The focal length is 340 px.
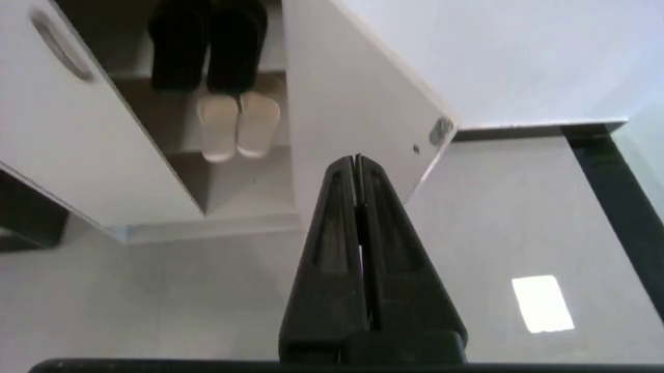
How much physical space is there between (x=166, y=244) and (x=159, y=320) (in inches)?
8.67

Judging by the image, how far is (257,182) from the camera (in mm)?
1004

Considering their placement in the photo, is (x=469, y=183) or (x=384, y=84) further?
(x=469, y=183)

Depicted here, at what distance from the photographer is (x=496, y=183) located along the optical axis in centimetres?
120.6

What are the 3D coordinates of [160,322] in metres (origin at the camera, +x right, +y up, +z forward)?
(-0.481, -0.386, 0.955)

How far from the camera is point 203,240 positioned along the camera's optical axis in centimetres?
104.6

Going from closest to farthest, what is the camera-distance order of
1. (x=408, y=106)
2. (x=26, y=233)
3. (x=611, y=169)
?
(x=408, y=106) < (x=26, y=233) < (x=611, y=169)

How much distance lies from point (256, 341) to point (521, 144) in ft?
3.740

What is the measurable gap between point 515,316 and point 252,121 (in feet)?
3.196

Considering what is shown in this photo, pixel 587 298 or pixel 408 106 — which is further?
pixel 587 298

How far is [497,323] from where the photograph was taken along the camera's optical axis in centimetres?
104.1

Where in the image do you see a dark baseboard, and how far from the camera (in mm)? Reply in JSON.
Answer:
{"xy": [612, 197], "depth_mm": 1204}

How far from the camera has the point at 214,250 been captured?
1.038m

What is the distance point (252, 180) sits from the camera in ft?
3.298

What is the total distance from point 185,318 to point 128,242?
11.60 inches

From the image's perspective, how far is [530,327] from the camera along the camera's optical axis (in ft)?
3.413

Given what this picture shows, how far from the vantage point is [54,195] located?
765mm

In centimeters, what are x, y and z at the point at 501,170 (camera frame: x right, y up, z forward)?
(61.9, 5.8, 122.4)
